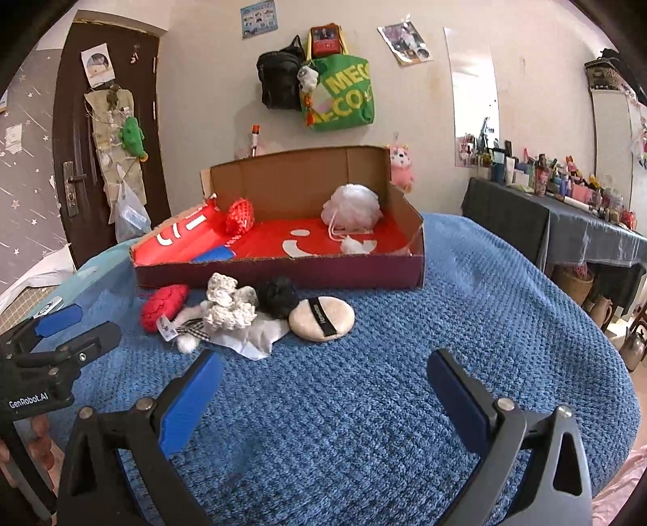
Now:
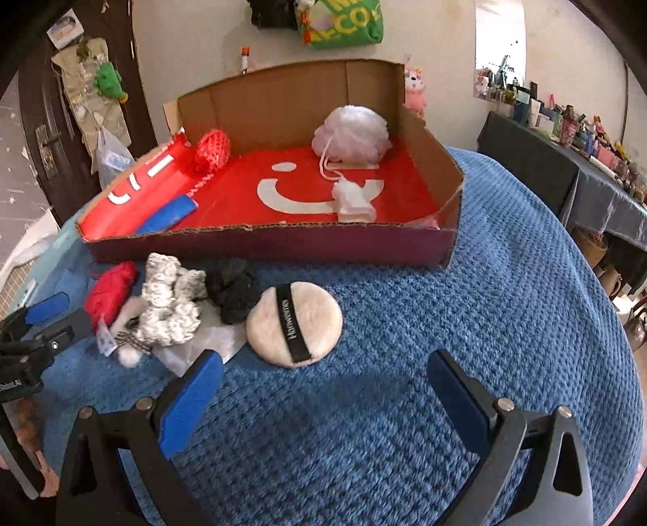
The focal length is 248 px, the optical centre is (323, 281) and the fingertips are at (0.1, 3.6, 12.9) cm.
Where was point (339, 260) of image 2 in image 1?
[348, 286]
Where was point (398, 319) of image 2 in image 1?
[391, 315]
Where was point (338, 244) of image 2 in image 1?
[347, 272]
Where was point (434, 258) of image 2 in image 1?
[412, 280]
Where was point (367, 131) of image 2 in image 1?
[364, 204]
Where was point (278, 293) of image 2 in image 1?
[309, 301]
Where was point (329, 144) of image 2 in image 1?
[335, 215]
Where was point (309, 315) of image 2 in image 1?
[333, 311]
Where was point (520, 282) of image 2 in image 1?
[480, 291]
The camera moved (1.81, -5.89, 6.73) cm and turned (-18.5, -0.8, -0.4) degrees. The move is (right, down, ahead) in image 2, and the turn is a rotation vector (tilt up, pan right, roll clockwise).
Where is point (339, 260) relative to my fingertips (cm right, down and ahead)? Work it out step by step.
In image 1: (348, 286)
Lens distortion: small
Corrected for the turn = (348, 286) rotated by (18.5, 0.8, 0.4) degrees = (353, 204)
Shift in y = 204 - 260 = -56 px
Pixels from centre = 204 - 281 = -77 px
Depth = (focal length · move down - pixels from centre · move ahead) / shift = (248 · (-5.89) - (-77) · 6.73) / (-56) = (-1460.72 - (-518.21)) / (-56) = -942.51 / (-56) = 16.8 cm
Right of the camera = (x - centre x) · depth / focal length = (339 - 323) · 16.8 / 248 = 1.1 cm
Down from the camera = (y - centre y) · depth / focal length = (260 - 281) · 16.8 / 248 = -1.4 cm
Offset = (right, down, depth) - fingertips = (1.1, -1.4, 16.8) - (0.1, 3.6, 12.9) = (1.0, -5.0, 3.9) cm
Between the fingers? no
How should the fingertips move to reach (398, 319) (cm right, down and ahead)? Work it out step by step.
In image 1: (391, 315)
Lens distortion: small
Corrected for the turn = (391, 315) rotated by (18.5, 0.8, 0.4) degrees = (395, 235)
Shift in y = 235 - 319 = -84 px
Pixels from centre = 235 - 281 = -46 px
Depth = (focal length · move down - pixels from centre · move ahead) / shift = (248 · (-5.89) - (-46) · 6.73) / (-84) = (-1460.72 - (-309.58)) / (-84) = -1151.14 / (-84) = 13.7 cm
Right of the camera ≈ 4.3 cm
Down from the camera ≈ 2.2 cm
Offset = (right, down, depth) - fingertips = (4.3, 2.2, 13.7) - (0.1, 3.6, 12.9) = (4.2, -1.4, 0.8) cm
Between the fingers? maybe
